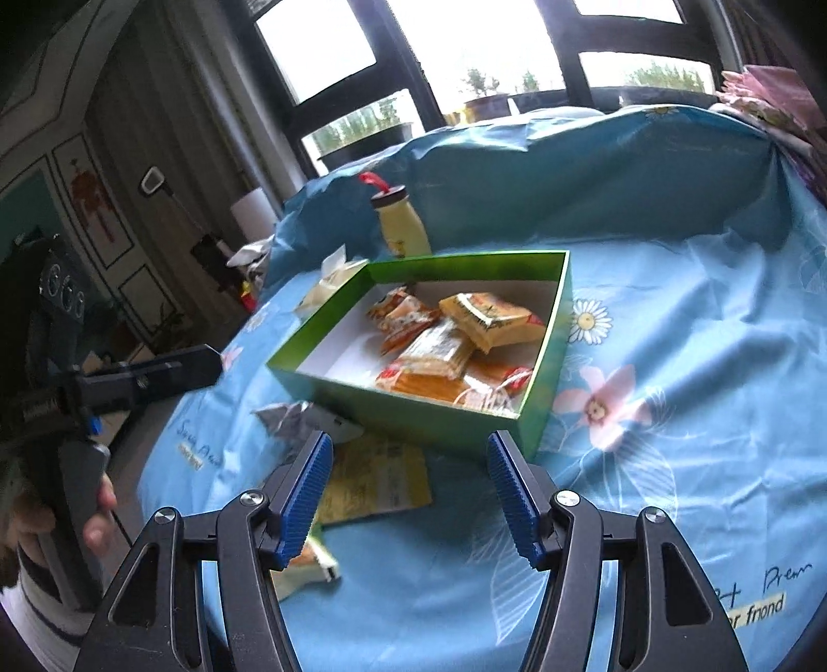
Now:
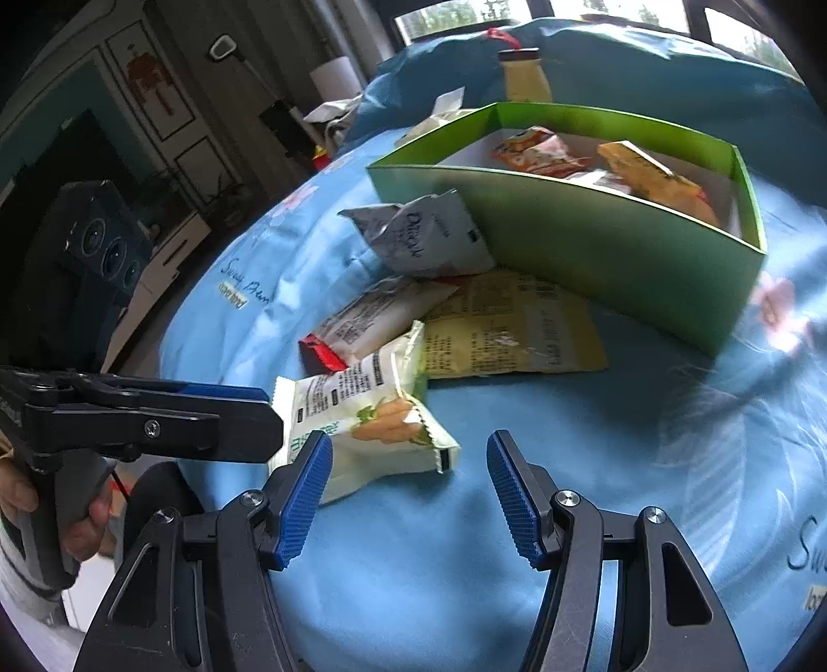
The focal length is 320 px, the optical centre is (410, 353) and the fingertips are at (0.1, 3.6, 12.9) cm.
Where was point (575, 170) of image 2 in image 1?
[424, 328]
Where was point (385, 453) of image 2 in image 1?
[300, 571]
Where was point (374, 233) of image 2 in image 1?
[275, 427]
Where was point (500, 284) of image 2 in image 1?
[363, 452]
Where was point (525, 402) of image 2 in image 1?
[379, 533]
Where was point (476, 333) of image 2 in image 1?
[346, 492]
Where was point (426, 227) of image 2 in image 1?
[304, 426]
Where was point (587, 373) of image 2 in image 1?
[418, 509]
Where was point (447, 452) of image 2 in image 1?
[331, 569]
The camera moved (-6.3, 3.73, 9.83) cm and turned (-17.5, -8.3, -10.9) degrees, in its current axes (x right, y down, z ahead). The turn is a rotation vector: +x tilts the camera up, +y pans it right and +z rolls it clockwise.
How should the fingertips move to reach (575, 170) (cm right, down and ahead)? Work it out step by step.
Match in image 1: (424, 328)
Lens distortion: too large to triangulate
Estimated depth ≈ 21.4 cm
Right of the camera ≈ 14.1 cm
Down from the camera ≈ -15.7 cm
Offset = (right, down, depth) - fingertips = (14.1, -15.7, 21.4) - (0.1, 3.6, 12.9) = (14.0, -19.3, 8.5) cm
Between the fingers? no
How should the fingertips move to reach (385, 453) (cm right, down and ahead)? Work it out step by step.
Match in image 1: (300, 571)
Lens distortion: too large to triangulate
Estimated depth ≈ 13.7 cm
Right of the camera = (x - centre x) × depth / focal length = (385 - 410) × 13.7 / 320 = -1.1 cm
Down from the camera = (y - centre y) × depth / focal length = (453 - 353) × 13.7 / 320 = 4.3 cm
Offset = (right, down, depth) - fingertips = (-1.1, 4.3, 13.7) - (0.1, 3.6, 12.9) = (-1.2, 0.7, 0.8) cm
Between the fingers? maybe
